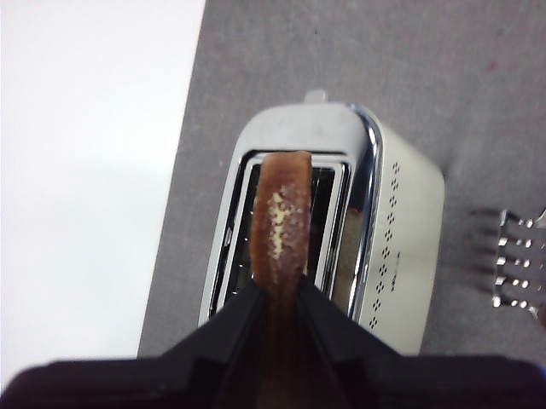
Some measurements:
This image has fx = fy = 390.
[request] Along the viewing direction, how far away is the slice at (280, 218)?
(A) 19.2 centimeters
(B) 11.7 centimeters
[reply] B
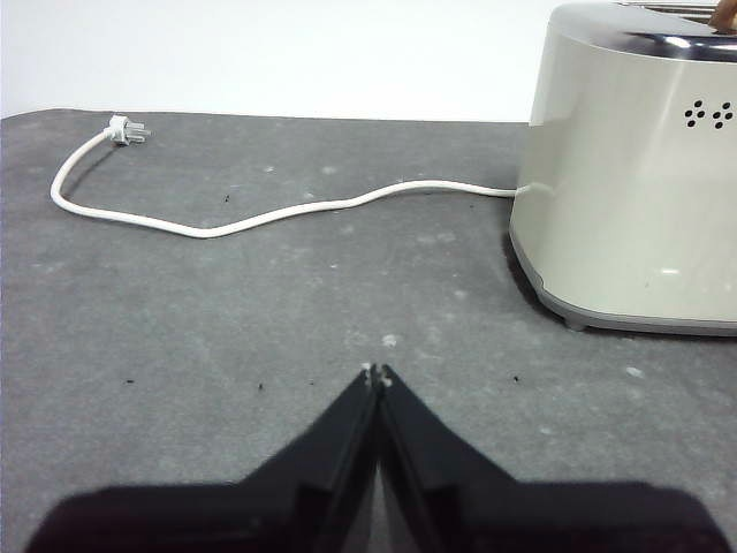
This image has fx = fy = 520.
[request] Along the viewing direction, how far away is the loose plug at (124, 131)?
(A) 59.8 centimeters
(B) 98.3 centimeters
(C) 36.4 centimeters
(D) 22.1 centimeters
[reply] A
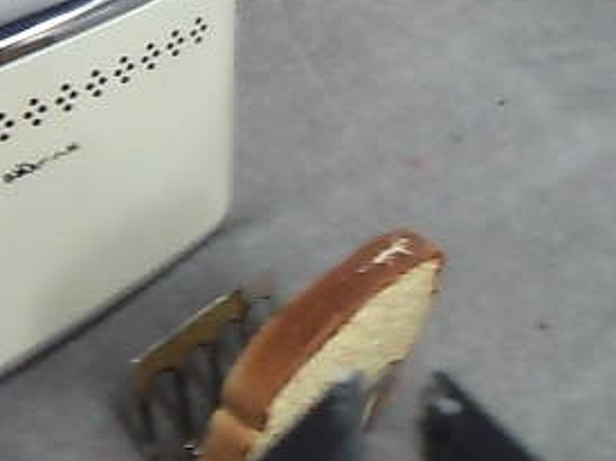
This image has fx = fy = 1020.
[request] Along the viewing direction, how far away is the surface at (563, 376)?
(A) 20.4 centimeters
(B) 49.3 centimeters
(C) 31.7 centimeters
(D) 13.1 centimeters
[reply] B
